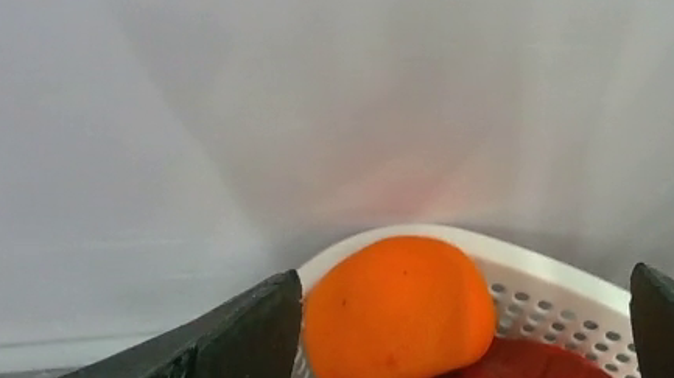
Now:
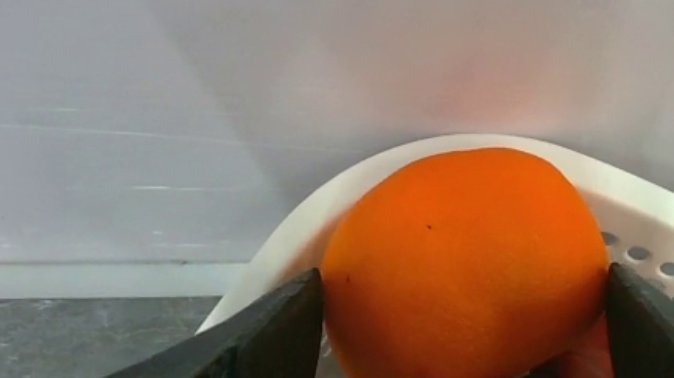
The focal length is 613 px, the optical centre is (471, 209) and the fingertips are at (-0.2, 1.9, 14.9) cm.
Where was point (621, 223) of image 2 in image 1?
[506, 277]
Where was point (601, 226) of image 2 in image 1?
[492, 281]
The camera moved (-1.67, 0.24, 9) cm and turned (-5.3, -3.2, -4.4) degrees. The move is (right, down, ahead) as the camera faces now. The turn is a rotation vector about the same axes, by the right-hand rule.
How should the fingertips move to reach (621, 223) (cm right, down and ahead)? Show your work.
In image 1: (506, 277)
Lens distortion: small
With the camera's turn undone = (506, 277) rotated by (5.3, 3.2, 4.4) degrees = (537, 224)
Shift in x = 537 - 621 = -84 px
Pixels from centre = 537 - 471 = 66 px
Depth = (focal length * move right - pixels from centre * move ahead) / shift = (613 * (-1.67) - 66 * 9) / (-84) = (-1023.71 - 594) / (-84) = -1617.71 / (-84) = 19.3 cm
Right of the camera = (x - centre x) * depth / focal length = (621 - 471) * 19.3 / 613 = 4.7 cm
Down from the camera = (y - centre y) * depth / focal length = (223 - 209) * 19.3 / 613 = 0.4 cm
Offset = (right, down, depth) - fingertips = (4.7, 0.4, 19.3) - (-0.2, 1.9, 14.9) = (4.9, -1.5, 4.4) cm
Between the fingers? no
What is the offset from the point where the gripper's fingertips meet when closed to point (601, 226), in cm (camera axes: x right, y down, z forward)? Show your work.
In image 1: (492, 281)
Lens distortion: small
With the camera's turn undone = (492, 281) rotated by (5.3, 3.2, 4.4) degrees = (523, 227)
Shift in x = 523 - 601 = -78 px
Pixels from centre = 523 - 471 = 52 px
Depth = (focal length * move right - pixels from centre * move ahead) / shift = (613 * (-1.67) - 52 * 9) / (-78) = (-1023.71 - 468) / (-78) = -1491.71 / (-78) = 19.1 cm
Right of the camera = (x - centre x) * depth / focal length = (601 - 471) * 19.1 / 613 = 4.1 cm
Down from the camera = (y - centre y) * depth / focal length = (226 - 209) * 19.1 / 613 = 0.5 cm
Offset = (right, down, depth) - fingertips = (4.1, 0.5, 19.1) - (-0.2, 1.9, 14.9) = (4.3, -1.4, 4.2) cm
Between the fingers? no
